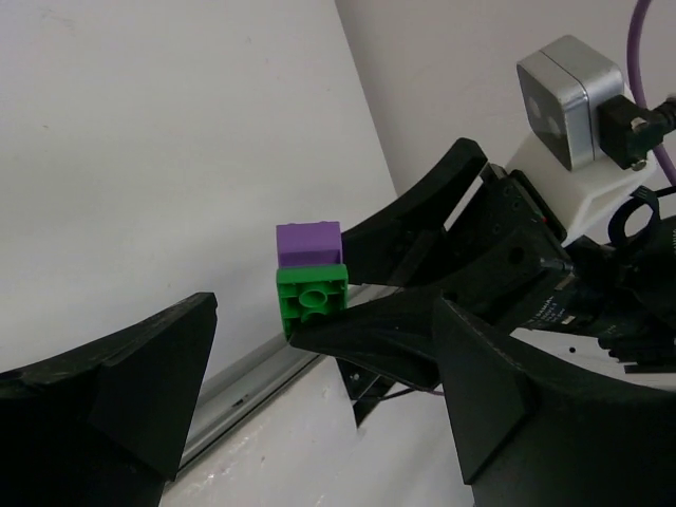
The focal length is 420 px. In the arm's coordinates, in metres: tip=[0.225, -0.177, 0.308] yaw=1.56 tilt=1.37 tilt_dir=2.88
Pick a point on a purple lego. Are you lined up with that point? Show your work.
Purple lego: at (306, 245)
Spot straight below the gripper: (40, 361)
Error right in the picture ≈ 0.026 m
Error up in the picture ≈ 0.040 m
Picture right, in the arm's axes = (cos(yaw), sin(yaw)) = (cos(1.56), sin(1.56)) = (0.011, 1.000)
Picture up, in the arm's axes = (-sin(yaw), cos(yaw)) = (-1.000, 0.011)
Move = error right × picture right + error up × picture up = 0.026 × (0.011, 1.000) + 0.040 × (-1.000, 0.011) = (-0.040, 0.026) m
Target = tip + move = (0.225, -0.177) + (-0.040, 0.026) = (0.185, -0.151) m
Distance to move = √((-0.040)² + 0.026²) = 0.048 m
Lined up (within 0.02 m)? 0.048 ≥ 0.02, so no
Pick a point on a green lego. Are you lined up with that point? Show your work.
Green lego: at (313, 290)
Spot straight below the gripper: (40, 361)
Error right in the picture ≈ 0.026 m
Error up in the picture ≈ 0.016 m
Picture right, in the arm's axes = (cos(yaw), sin(yaw)) = (cos(1.56), sin(1.56)) = (0.011, 1.000)
Picture up, in the arm's axes = (-sin(yaw), cos(yaw)) = (-1.000, 0.011)
Move = error right × picture right + error up × picture up = 0.026 × (0.011, 1.000) + 0.016 × (-1.000, 0.011) = (-0.016, 0.026) m
Target = tip + move = (0.225, -0.177) + (-0.016, 0.026) = (0.209, -0.151) m
Distance to move = √((-0.016)² + 0.026²) = 0.031 m
Lined up (within 0.02 m)? 0.031 ≥ 0.02, so no
